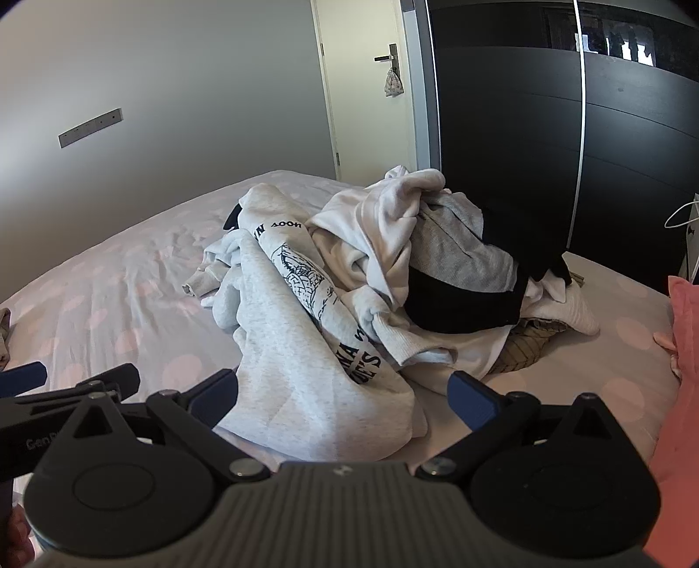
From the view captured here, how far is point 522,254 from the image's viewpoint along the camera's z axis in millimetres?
339

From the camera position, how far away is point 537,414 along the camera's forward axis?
76 mm

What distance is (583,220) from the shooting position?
1.155 meters

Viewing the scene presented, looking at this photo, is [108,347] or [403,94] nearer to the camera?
[108,347]

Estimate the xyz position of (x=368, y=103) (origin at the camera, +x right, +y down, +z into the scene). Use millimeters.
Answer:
(151, -1207, 1822)

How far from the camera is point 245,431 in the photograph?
30.8 centimetres

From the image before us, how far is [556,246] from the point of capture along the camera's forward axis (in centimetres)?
35.2

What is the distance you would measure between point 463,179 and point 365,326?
5.284 ft

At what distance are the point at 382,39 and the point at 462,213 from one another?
5.784 feet

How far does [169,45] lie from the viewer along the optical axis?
1.324 metres

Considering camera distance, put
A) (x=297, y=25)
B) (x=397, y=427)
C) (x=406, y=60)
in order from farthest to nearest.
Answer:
(x=297, y=25) → (x=406, y=60) → (x=397, y=427)

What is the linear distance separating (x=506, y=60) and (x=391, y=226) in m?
1.448

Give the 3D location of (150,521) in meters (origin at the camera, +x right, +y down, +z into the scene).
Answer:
(-0.032, 0.037, 0.036)

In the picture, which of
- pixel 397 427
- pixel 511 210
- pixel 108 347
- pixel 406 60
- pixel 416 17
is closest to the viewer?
pixel 397 427

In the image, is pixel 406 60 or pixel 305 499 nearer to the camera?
pixel 305 499

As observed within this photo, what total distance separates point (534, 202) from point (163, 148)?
2089 millimetres

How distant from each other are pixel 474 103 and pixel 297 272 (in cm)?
155.3

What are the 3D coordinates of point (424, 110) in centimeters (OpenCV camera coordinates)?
(43.0, -98.3, 152.6)

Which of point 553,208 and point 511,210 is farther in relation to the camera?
point 553,208

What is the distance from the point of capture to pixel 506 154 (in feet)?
4.445

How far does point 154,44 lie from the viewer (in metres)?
1.266

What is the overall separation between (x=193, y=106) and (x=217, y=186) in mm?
563

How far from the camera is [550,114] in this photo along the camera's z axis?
1.061 m
